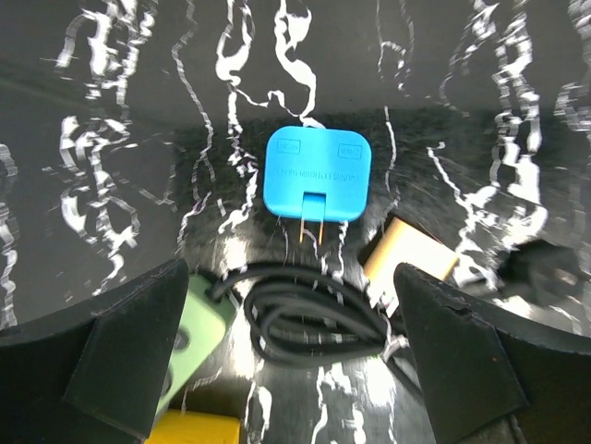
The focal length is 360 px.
Query: Let me know the depth of the point at (382, 328). Report lengths in cm.
Result: 23.2 cm
Query: Let me know the depth of the point at (242, 240). Report lengths in cm.
Result: 24.9 cm
Query: What distance is the point at (471, 238) from the camera at in cm?
Result: 24.1 cm
Query: Estimate how far from the lens the point at (288, 263) is. Report lengths in cm.
Result: 25.0 cm
Query: What is the distance between the camera and the point at (120, 15) in cm?
Result: 23.2 cm
